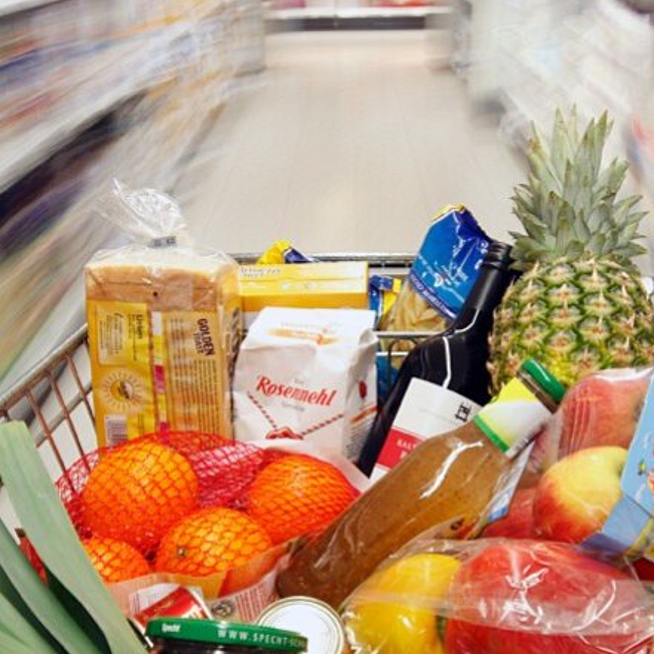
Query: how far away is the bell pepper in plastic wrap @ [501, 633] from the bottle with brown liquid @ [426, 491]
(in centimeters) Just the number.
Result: 15.5
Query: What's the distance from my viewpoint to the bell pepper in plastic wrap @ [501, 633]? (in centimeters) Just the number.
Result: 50.1
